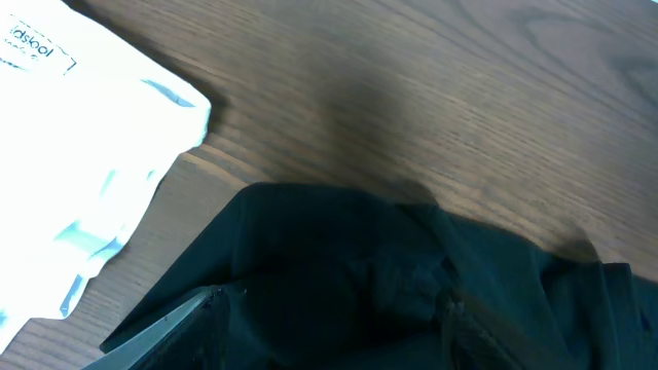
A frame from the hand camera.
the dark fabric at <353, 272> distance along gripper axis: 103 mm
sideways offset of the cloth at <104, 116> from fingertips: 133 mm left
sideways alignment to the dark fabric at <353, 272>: 15 mm right
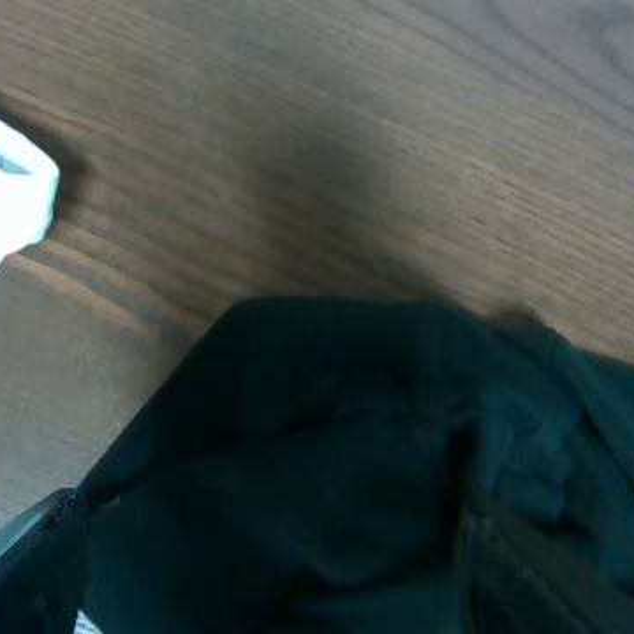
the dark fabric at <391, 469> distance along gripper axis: 98 mm
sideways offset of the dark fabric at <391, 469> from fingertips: 49 mm right
